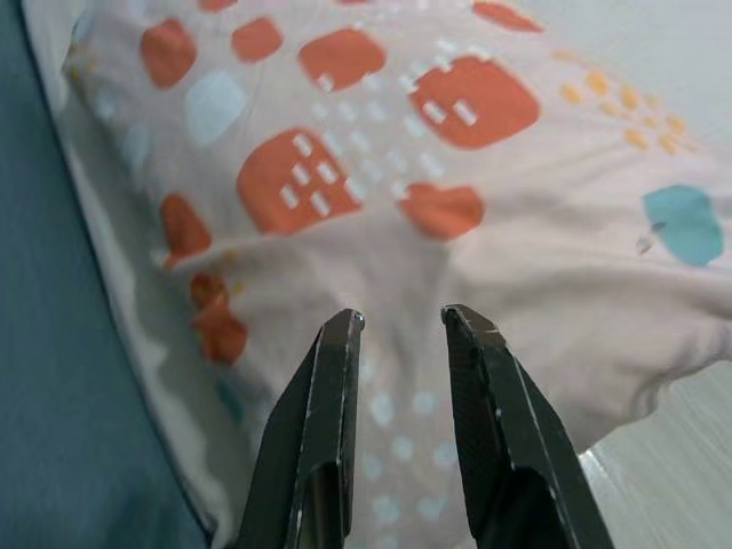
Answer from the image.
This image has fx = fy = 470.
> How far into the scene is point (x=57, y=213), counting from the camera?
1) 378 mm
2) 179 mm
1
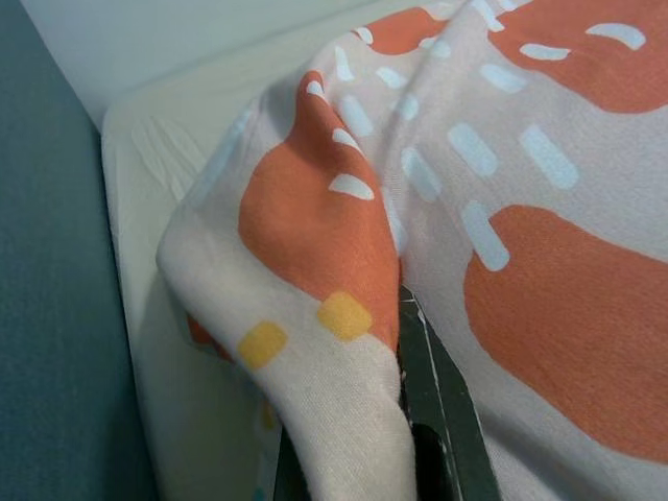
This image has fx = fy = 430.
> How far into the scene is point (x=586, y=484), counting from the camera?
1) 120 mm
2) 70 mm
2
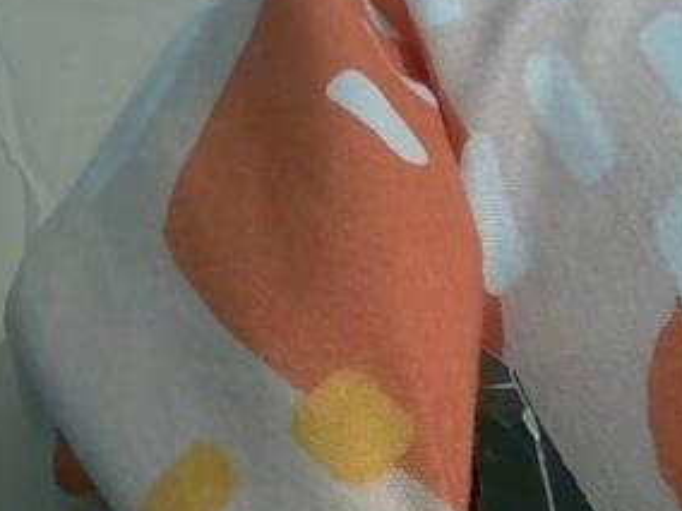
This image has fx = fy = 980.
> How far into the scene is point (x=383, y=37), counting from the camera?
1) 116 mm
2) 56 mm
1
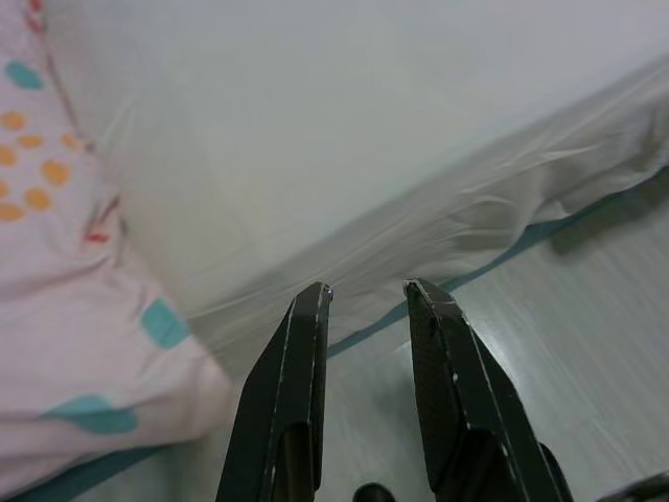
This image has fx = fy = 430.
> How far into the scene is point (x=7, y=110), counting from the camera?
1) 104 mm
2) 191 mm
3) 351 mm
3
